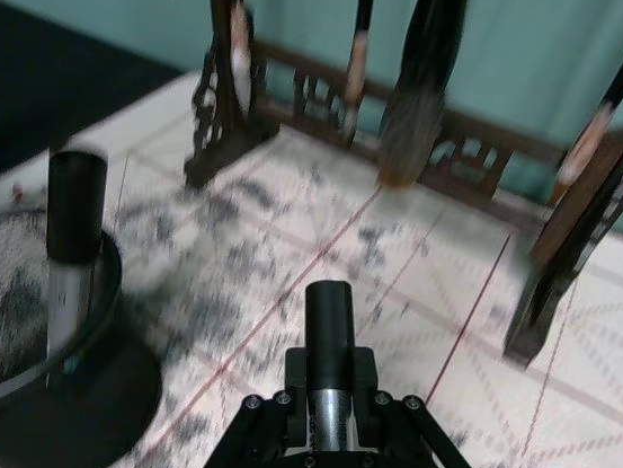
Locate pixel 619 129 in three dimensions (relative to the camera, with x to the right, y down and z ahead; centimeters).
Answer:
(13.6, -4.6, 19.4)

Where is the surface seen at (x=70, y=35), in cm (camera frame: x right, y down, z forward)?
(-28.4, -23.3, 50.8)

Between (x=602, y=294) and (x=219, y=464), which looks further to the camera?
(x=602, y=294)

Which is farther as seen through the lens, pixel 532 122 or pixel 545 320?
pixel 532 122

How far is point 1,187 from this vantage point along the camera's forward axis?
327 millimetres

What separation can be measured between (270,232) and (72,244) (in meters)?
0.157

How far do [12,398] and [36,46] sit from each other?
0.489 metres

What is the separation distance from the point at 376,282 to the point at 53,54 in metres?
0.441

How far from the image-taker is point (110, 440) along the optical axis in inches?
7.67

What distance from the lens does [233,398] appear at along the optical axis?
0.227 m

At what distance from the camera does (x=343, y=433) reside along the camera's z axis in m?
0.147

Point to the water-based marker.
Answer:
[331,320]

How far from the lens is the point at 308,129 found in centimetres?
29.5

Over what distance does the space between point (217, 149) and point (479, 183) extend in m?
0.187

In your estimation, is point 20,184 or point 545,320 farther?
point 20,184

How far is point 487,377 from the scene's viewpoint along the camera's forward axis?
239 millimetres

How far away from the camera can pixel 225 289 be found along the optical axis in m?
0.272

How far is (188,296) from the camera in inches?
10.55
